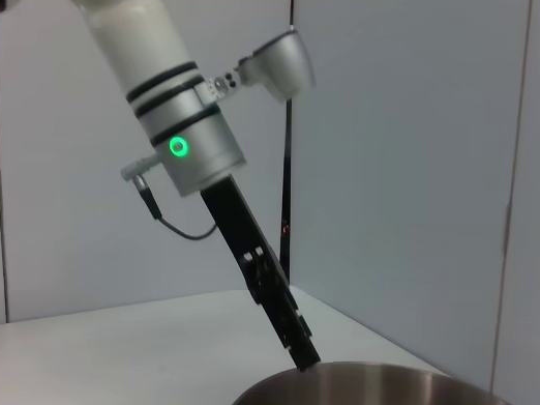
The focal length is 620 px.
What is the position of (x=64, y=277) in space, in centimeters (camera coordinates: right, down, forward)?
(-27.5, 10.0, 83.6)

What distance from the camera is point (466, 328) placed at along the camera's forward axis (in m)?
0.673

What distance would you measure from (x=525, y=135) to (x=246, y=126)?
437 millimetres

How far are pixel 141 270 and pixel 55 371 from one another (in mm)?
229

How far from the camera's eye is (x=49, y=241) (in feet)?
2.680

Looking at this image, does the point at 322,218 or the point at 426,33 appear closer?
the point at 426,33

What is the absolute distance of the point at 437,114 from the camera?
0.675 meters

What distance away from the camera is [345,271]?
2.837 feet

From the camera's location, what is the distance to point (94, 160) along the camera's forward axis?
2.704 ft

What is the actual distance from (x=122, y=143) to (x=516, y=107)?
19.43 inches

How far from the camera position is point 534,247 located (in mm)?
582

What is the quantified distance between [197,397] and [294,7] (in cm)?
56.3

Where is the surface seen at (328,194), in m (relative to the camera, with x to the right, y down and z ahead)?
(0.082, -0.012, 0.879)

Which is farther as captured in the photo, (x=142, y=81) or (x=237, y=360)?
(x=237, y=360)

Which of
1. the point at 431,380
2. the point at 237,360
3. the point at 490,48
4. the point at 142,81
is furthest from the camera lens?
the point at 237,360

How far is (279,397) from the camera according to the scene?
495 millimetres

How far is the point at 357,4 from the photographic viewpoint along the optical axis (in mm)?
782

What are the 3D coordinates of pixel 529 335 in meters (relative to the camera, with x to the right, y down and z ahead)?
(0.244, 0.125, 0.600)

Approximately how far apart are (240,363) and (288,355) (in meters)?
0.060

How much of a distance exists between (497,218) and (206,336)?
0.380 metres

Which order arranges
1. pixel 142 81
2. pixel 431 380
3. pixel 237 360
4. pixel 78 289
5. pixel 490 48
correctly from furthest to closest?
pixel 78 289 → pixel 237 360 → pixel 490 48 → pixel 431 380 → pixel 142 81

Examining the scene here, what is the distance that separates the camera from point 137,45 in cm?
39.9

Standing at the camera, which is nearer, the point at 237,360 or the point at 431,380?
the point at 431,380
